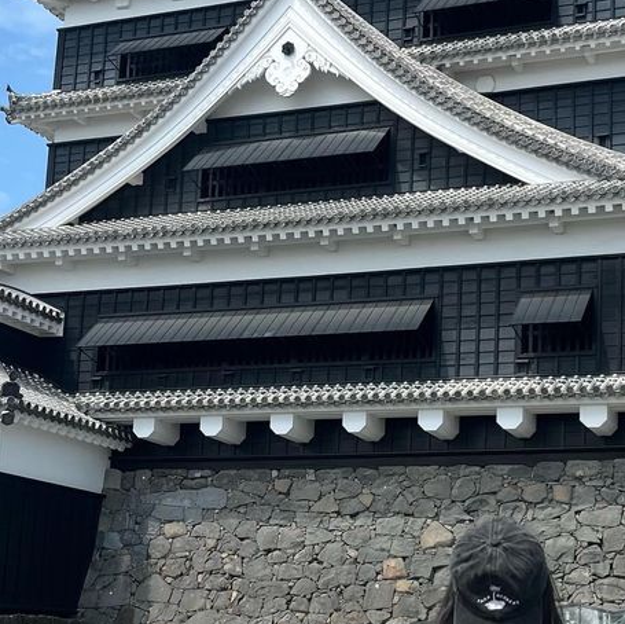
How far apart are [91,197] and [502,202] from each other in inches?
285

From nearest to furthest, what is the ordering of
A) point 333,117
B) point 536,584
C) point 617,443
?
point 536,584, point 617,443, point 333,117

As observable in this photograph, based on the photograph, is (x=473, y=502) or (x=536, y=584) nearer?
(x=536, y=584)

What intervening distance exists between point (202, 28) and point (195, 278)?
7.08 meters

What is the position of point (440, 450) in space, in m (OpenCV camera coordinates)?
(1.73, 1.87, 17.33)

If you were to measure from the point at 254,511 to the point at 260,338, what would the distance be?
2500mm

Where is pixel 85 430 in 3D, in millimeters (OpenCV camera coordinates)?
(-3234, 1696, 18332)

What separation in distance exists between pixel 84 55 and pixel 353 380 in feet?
35.8

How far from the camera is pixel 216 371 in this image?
1914cm

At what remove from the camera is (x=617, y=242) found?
668 inches

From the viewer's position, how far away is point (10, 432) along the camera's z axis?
1753 centimetres

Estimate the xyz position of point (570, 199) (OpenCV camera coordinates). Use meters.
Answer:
(3.33, -1.44, 16.58)

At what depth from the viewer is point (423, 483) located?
1738cm

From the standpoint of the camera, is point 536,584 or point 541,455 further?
point 541,455

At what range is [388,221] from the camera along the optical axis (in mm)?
17713

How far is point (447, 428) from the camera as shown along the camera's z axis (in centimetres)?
1699

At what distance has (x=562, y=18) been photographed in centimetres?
2178

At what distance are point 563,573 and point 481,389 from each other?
2.60 meters

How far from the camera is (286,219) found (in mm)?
18217

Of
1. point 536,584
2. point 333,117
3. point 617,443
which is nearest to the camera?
point 536,584

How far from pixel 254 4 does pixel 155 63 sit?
4.98 metres

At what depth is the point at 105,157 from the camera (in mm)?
20658

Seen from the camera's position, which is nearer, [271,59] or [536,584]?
[536,584]
